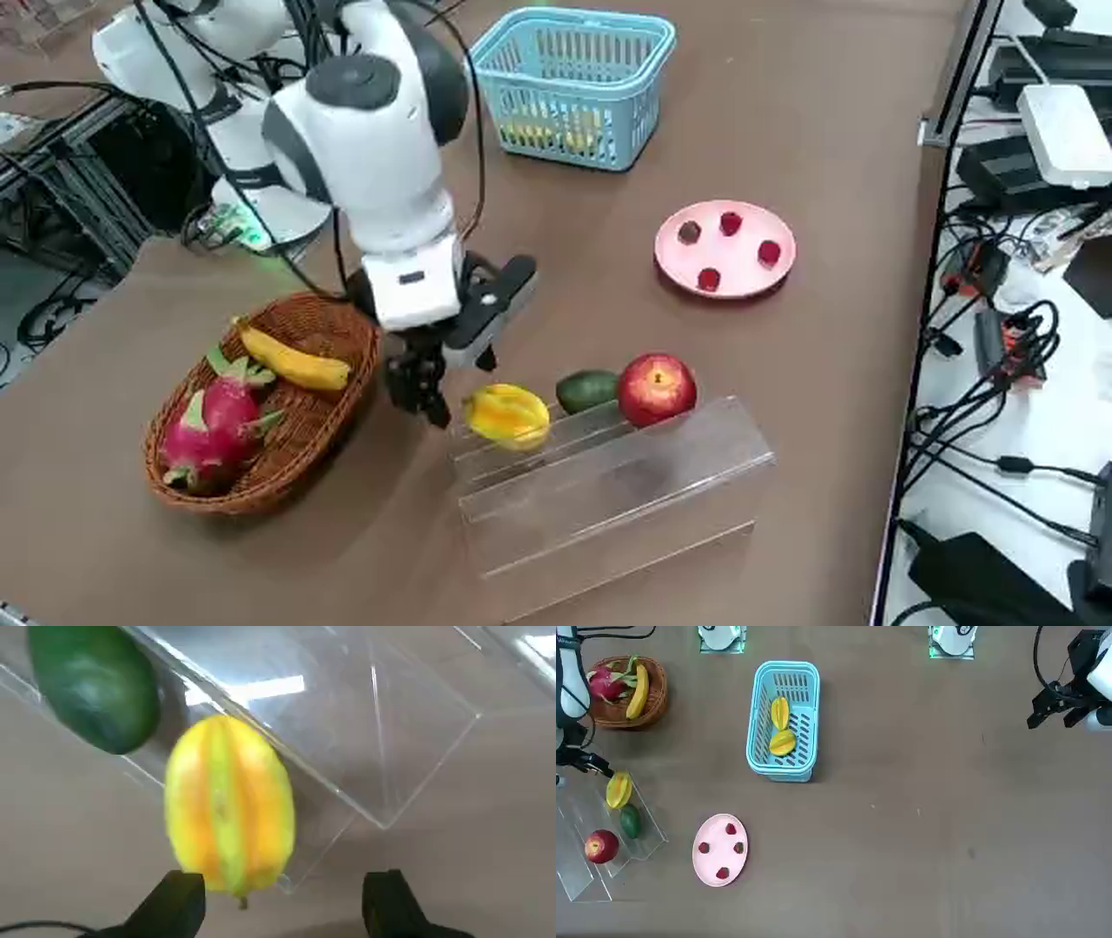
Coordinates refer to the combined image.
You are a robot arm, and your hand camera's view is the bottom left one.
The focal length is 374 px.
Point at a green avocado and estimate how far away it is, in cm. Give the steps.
Location: (91, 672)
Endpoints: (48, 705), (131, 637)
Apparent span = √((131 − 48)² + (705 − 637)²) = 107 px
Physical span ≈ 5.6 cm
Depth = focal length × physical span ÷ apparent span = 374 × 5.6 ÷ 107 = 19.6 cm
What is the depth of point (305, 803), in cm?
28.4
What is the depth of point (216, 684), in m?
0.27
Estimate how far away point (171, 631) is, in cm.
26.7
